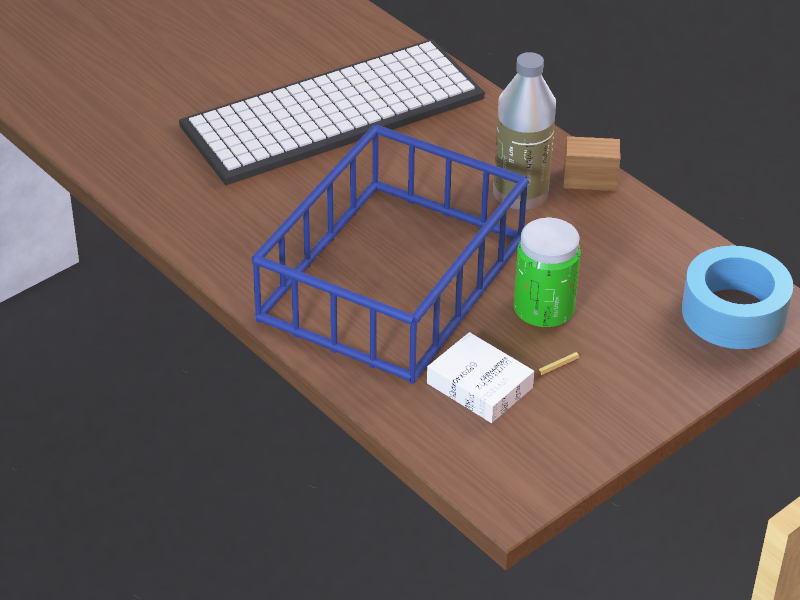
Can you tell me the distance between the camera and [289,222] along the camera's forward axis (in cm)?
208.1

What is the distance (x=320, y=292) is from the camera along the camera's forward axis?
213.8cm

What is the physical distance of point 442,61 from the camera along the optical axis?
7.981ft

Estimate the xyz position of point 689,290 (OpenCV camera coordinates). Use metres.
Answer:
(0.314, -0.010, 2.082)

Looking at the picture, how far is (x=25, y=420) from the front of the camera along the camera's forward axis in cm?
293.2

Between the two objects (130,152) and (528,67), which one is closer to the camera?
(528,67)

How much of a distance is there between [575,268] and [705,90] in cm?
160.4

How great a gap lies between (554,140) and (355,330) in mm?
413

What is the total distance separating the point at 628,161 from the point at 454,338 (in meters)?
1.402

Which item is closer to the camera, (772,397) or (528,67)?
(528,67)

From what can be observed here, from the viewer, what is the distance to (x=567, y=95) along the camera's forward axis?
355.5cm

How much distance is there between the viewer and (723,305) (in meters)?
2.060

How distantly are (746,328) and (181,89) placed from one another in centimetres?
79.2

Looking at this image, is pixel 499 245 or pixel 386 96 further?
pixel 386 96

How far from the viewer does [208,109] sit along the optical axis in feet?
7.812

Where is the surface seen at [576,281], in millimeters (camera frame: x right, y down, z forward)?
(191, -20, 2076)

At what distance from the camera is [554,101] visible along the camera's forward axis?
2176 millimetres

